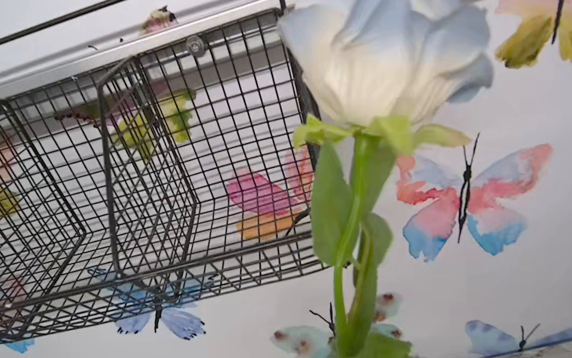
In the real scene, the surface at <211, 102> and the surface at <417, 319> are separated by 31.4 cm, point to point.
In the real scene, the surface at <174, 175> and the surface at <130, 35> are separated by 12.2 cm, point to point.
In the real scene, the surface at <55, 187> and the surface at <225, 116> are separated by 17.9 cm, point to point.
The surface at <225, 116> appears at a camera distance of 32.3 cm.
